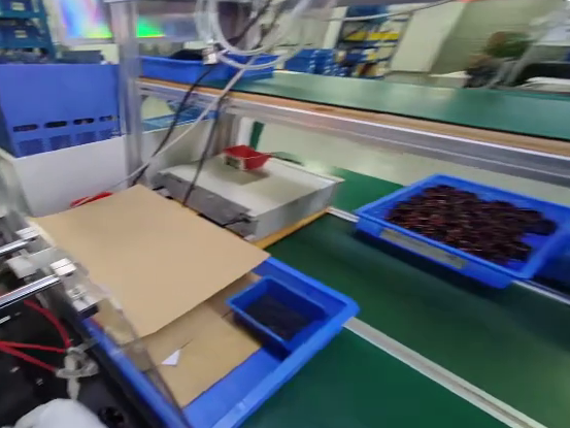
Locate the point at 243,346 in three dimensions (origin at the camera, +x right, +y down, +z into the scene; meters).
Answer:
(-0.073, 0.293, 0.570)

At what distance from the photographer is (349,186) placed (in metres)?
1.746

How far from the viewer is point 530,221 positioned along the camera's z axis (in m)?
1.304

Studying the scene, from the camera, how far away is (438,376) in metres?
0.694

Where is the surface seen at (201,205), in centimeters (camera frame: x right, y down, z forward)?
(-23.5, -3.2, 93.0)

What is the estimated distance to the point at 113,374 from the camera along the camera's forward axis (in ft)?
1.451

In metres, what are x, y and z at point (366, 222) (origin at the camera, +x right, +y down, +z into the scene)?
(0.211, 0.031, 1.095)

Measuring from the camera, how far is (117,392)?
1.442 ft

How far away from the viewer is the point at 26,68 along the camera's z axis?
0.553m

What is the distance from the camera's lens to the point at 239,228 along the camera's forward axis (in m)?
0.880

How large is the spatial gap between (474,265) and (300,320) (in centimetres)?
51.2

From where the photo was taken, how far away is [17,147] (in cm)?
61.0

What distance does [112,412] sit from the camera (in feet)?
1.354
